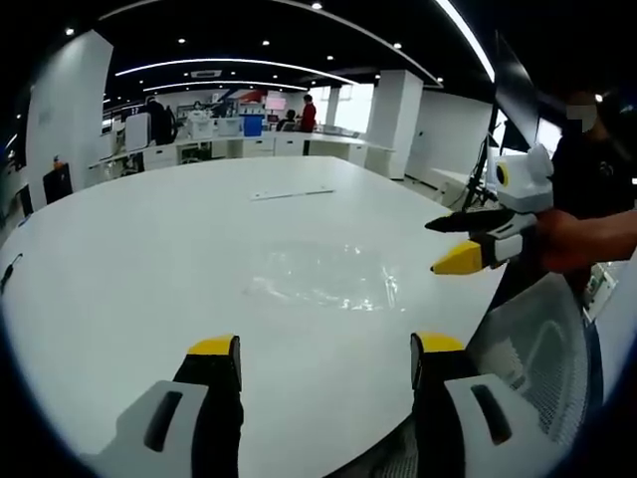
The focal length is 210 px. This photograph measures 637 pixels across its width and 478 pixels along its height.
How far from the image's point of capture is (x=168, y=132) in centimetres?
166.2

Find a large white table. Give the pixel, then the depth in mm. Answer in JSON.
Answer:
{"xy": [149, 249], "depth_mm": 310}

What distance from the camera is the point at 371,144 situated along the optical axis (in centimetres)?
377.9

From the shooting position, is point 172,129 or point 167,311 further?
point 172,129

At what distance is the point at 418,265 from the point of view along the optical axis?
410 mm

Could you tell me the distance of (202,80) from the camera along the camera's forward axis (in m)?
4.324

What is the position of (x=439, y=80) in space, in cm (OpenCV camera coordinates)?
(269.5, -371.0, 329.7)

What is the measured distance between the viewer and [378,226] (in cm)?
53.7

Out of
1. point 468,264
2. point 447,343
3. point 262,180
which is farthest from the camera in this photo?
point 262,180

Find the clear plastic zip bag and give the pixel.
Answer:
(323,277)

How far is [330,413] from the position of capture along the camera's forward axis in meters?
0.159

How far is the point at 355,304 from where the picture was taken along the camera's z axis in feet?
0.984

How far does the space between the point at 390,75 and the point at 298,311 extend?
17.491 feet

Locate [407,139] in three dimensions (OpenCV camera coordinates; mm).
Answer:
(1950, -2315, 4256)

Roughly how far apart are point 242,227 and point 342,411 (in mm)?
389

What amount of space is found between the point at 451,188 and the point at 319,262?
8.109 feet

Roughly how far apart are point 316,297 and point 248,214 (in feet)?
0.946

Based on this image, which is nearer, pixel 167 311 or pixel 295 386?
pixel 295 386

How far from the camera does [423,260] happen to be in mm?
430
